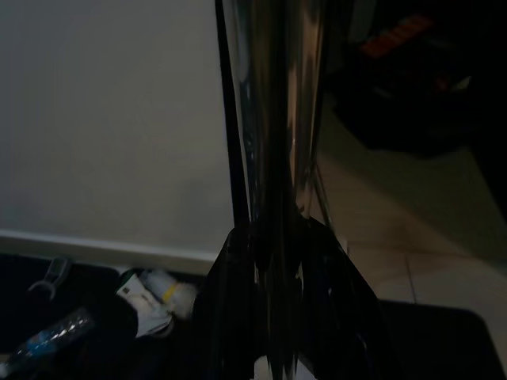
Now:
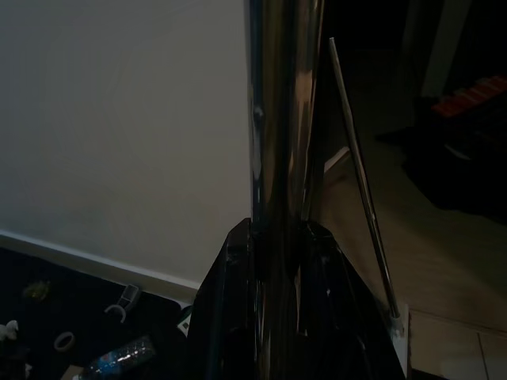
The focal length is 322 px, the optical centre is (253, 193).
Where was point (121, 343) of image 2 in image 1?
[52, 320]
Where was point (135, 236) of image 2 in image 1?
[53, 202]
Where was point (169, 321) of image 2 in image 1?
[107, 288]
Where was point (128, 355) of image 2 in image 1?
[63, 332]
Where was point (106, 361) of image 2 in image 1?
[37, 342]
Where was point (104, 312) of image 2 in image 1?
[28, 290]
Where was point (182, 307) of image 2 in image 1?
[120, 273]
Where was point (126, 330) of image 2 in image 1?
[58, 306]
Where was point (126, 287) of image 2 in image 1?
[52, 261]
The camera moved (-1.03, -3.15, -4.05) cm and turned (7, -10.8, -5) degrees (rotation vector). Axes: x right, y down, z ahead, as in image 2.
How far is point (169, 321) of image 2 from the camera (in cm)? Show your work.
Match in image 1: (107, 288)
Lens distortion: small
Corrected for the turn = (107, 288) rotated by (-7, 10.8, 5) degrees = (162, 314)
Shift in x = 162 − 169 = -7 px, too small to triangulate
Estimated depth ≈ 84.7 cm
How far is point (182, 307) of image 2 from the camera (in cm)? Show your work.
Match in image 1: (120, 273)
Lens distortion: small
Corrected for the turn = (120, 273) rotated by (-7, 10.8, 5) degrees = (175, 301)
Shift in x = 175 − 182 = -7 px, too small to triangulate
Estimated depth ≈ 87.6 cm
